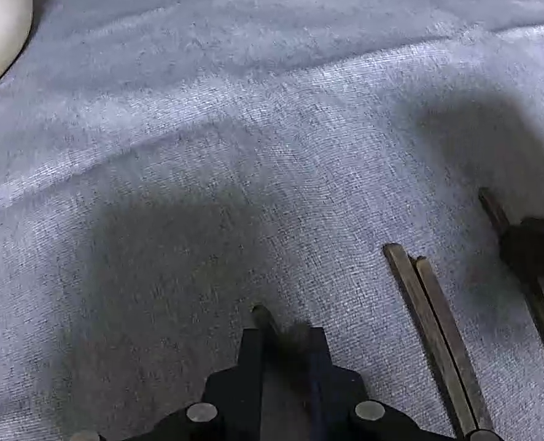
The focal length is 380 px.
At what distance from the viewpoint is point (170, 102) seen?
17.5 cm

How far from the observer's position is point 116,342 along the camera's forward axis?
0.410ft

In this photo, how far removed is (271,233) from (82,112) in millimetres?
123

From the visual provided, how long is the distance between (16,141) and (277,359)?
0.584ft

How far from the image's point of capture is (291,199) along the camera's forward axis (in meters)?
0.149

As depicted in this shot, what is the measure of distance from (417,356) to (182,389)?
0.272 feet

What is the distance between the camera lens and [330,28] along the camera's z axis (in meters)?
0.200

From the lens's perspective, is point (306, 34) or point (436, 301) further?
point (306, 34)

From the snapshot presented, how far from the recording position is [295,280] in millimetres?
134

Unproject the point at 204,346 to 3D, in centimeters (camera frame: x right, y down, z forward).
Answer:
(-2.4, 4.3, 12.4)

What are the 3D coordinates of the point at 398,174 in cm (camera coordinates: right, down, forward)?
(5.3, -2.0, 15.3)

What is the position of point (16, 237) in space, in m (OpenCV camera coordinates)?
(-0.118, 0.006, 0.145)

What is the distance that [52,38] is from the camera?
0.708 feet

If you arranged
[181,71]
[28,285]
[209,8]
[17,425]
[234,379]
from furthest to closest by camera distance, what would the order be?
1. [209,8]
2. [181,71]
3. [28,285]
4. [17,425]
5. [234,379]

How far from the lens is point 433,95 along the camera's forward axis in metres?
0.174

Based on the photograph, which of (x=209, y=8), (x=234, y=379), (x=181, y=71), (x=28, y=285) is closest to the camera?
(x=234, y=379)

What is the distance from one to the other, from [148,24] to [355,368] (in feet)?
0.745

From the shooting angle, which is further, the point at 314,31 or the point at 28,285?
the point at 314,31

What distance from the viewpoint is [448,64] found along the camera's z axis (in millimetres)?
187

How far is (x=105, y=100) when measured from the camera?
0.179 metres

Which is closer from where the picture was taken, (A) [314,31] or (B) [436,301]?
(B) [436,301]

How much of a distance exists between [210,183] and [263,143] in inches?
1.16

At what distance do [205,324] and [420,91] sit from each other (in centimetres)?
15.2
